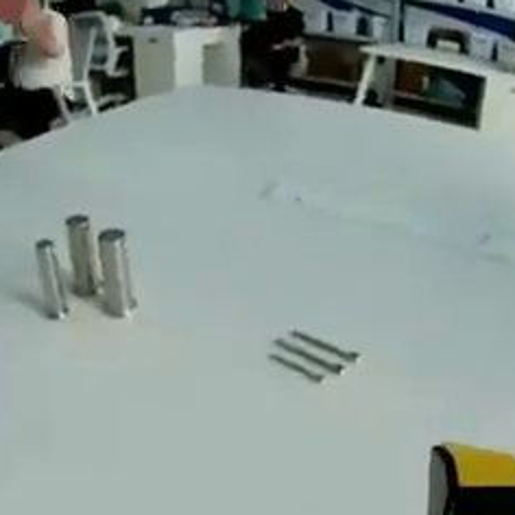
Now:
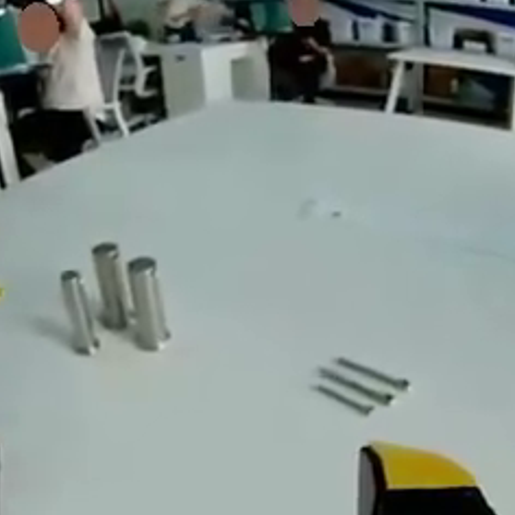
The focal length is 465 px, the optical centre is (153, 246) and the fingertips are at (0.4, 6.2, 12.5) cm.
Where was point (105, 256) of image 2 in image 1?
[77, 227]
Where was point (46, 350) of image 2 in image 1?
[19, 315]
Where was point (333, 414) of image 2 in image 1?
[288, 382]
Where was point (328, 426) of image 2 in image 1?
[284, 395]
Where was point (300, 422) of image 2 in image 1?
[257, 391]
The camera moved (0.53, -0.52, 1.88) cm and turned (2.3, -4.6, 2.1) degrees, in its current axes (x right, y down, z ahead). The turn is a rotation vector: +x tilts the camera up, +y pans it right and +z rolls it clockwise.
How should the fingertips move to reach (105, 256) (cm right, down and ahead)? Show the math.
Same point in image 1: (77, 227)
Lens distortion: too large to triangulate
Depth ≈ 32.4 cm
Right of the camera = (x − centre x) × depth ÷ focal length = (105 − 153) × 32.4 ÷ 465 = -3.3 cm
Down from the camera = (y − centre y) × depth ÷ focal length = (256 − 246) × 32.4 ÷ 465 = 0.7 cm
Offset = (right, down, depth) − fingertips = (-3.3, 0.7, 32.4) − (0.4, 6.2, 12.5) = (-3.7, -5.5, 19.9) cm
If I closed now, would that point be between the fingertips? no
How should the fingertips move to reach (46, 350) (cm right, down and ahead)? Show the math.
Same point in image 1: (19, 315)
Lens distortion: too large to triangulate
Depth ≈ 33.3 cm
Right of the camera ≈ -7.9 cm
Down from the camera ≈ 7.7 cm
Offset = (right, down, depth) − fingertips = (-7.9, 7.7, 33.3) − (0.4, 6.2, 12.5) = (-8.3, 1.5, 20.8) cm
If I closed now, would that point be between the fingertips? no
